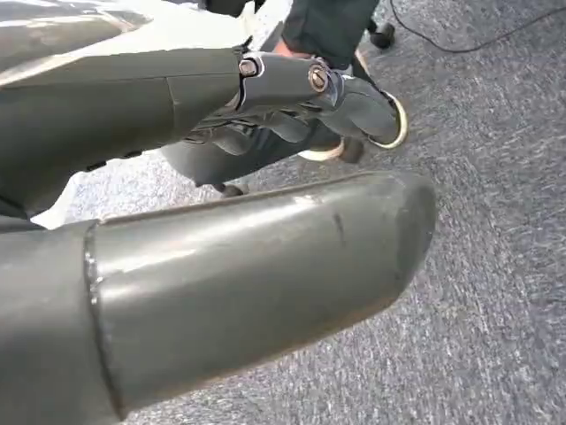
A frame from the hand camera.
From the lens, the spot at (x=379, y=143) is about seventy-eight centimetres away.
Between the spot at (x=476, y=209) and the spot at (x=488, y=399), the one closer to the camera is the spot at (x=488, y=399).
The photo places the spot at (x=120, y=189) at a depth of one hundred twenty-five centimetres.
